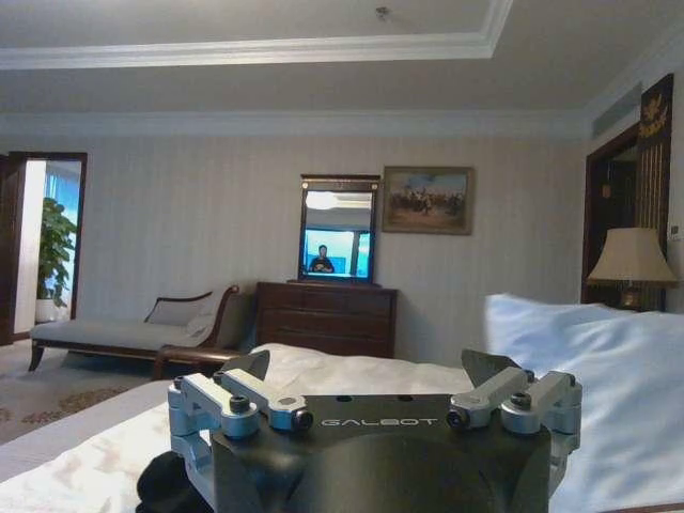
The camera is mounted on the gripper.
closer to viewer the spot at pixel (129, 45) vs the spot at pixel (571, 233)	The spot at pixel (129, 45)
closer to viewer the spot at pixel (315, 367) vs the spot at pixel (595, 179)	The spot at pixel (315, 367)
camera range to the spot at pixel (283, 314)	3.4m
the spot at pixel (25, 55) z-depth	3.3m
